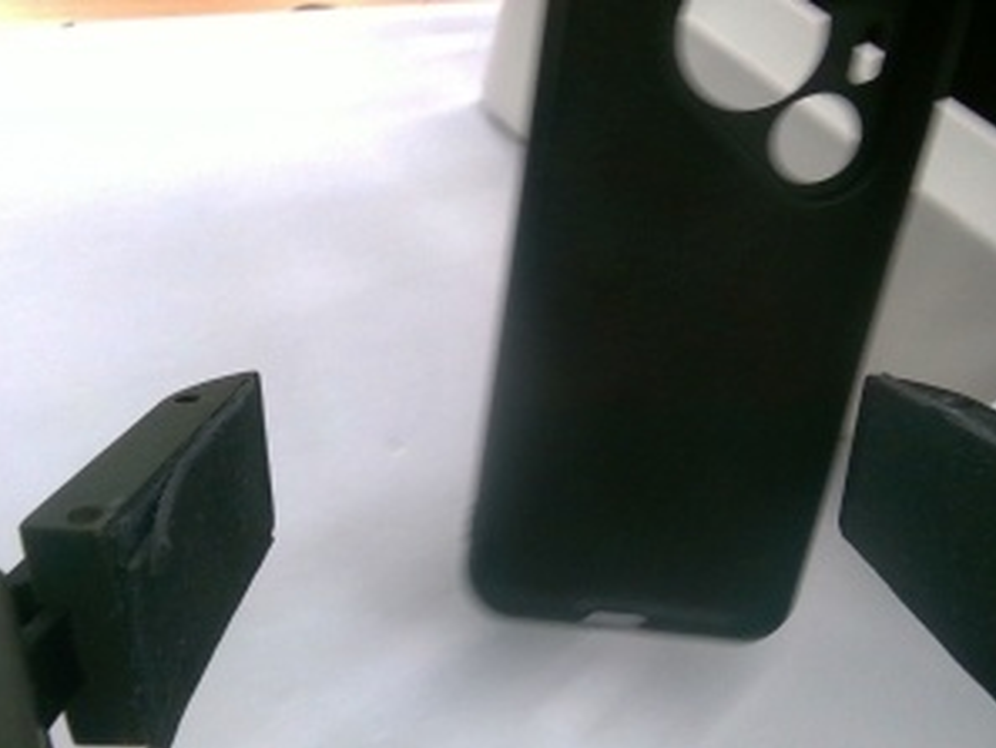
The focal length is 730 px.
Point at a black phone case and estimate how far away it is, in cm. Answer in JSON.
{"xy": [699, 280], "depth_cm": 14.2}
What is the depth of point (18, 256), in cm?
23.2
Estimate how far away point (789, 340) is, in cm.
14.6
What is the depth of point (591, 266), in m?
0.14
